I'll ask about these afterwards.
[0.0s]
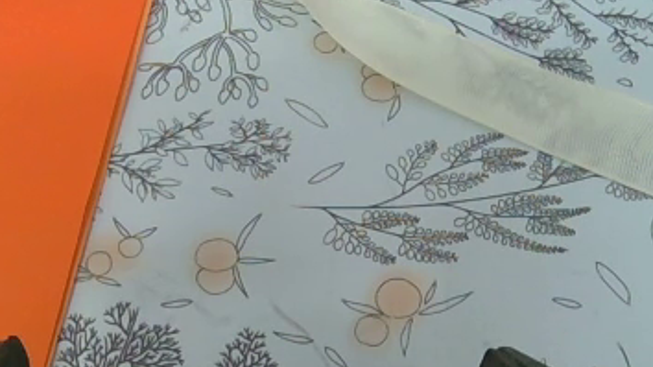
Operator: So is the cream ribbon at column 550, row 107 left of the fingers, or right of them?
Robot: Right.
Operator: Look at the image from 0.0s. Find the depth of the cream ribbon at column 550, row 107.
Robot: 20.0 centimetres.
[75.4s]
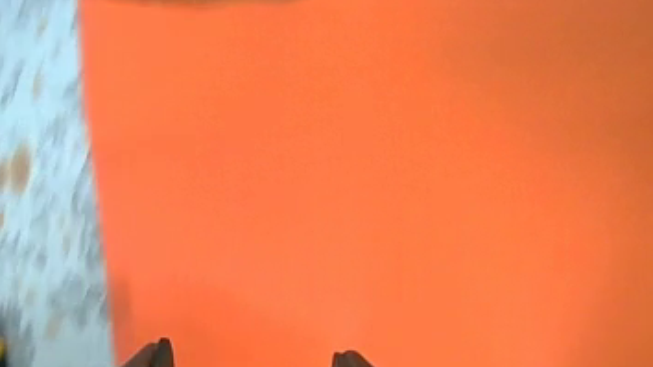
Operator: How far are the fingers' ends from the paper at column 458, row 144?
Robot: 13.4 centimetres.
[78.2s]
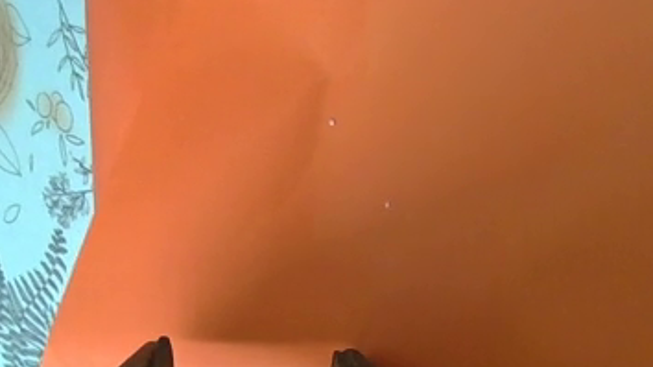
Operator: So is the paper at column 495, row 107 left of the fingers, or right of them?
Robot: Right.
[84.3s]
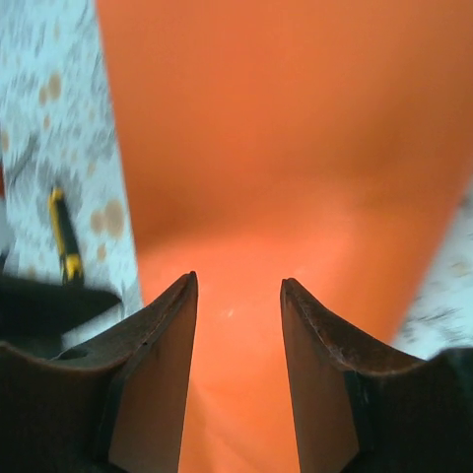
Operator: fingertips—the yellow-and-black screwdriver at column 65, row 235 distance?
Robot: 43.4 centimetres.
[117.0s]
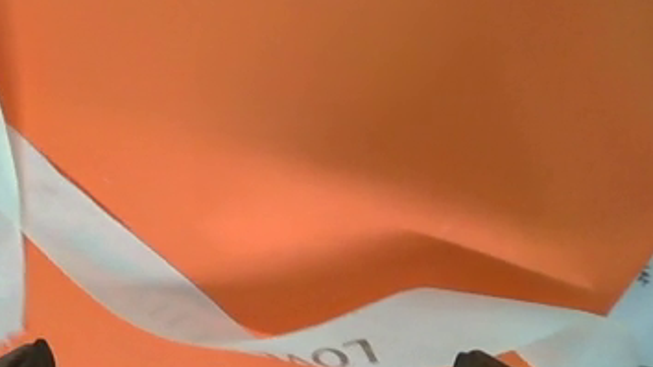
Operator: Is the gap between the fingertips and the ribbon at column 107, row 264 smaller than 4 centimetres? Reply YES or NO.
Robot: NO.
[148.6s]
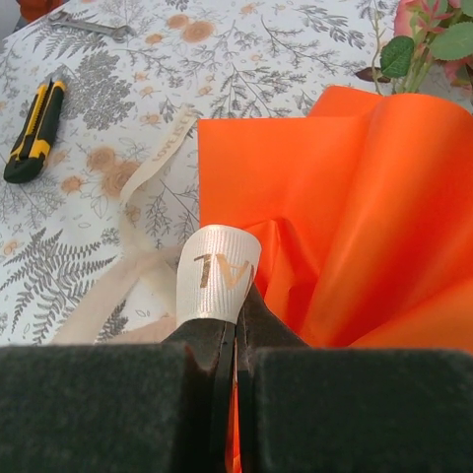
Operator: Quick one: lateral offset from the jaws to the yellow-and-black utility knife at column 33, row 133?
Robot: Left: 22.0 centimetres.
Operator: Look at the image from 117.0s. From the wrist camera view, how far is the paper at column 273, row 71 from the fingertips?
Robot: 8.6 centimetres.
